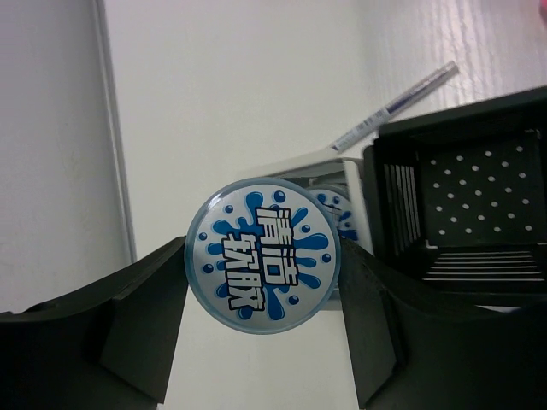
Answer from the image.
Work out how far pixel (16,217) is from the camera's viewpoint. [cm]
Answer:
Around 40.0 centimeters
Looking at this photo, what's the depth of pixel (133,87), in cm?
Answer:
Around 42.6 centimeters
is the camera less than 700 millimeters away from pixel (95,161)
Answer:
Yes
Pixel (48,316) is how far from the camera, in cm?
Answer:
Around 6.5 centimeters
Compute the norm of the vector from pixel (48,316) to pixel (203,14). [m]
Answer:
Around 0.366 meters
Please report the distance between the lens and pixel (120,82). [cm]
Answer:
Around 44.2 centimeters
